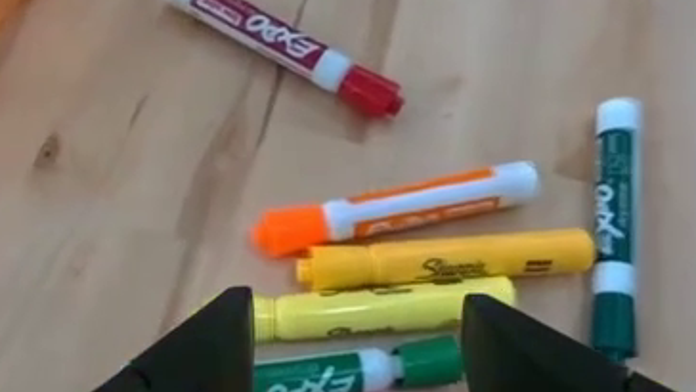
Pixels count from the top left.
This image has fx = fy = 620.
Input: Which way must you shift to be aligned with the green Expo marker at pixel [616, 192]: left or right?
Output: Right, judging by the image.
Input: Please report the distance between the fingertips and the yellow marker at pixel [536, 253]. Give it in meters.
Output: I'd put it at 0.165 m.
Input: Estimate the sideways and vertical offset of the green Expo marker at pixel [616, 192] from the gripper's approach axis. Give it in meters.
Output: It's 0.123 m to the right and 0.029 m down in the gripper's frame.
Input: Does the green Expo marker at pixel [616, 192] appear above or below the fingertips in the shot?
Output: In the shot, the green Expo marker at pixel [616, 192] is above the fingertips.
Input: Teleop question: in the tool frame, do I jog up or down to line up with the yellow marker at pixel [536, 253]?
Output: To aim directly at the yellow marker at pixel [536, 253], the end effector must shift, in its own frame, down.
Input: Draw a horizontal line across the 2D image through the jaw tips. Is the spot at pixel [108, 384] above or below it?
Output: In the 2D image, the spot at pixel [108, 384] is below the jaw tips.
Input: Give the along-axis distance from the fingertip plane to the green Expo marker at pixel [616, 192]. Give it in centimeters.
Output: I'd say 15.9 cm.
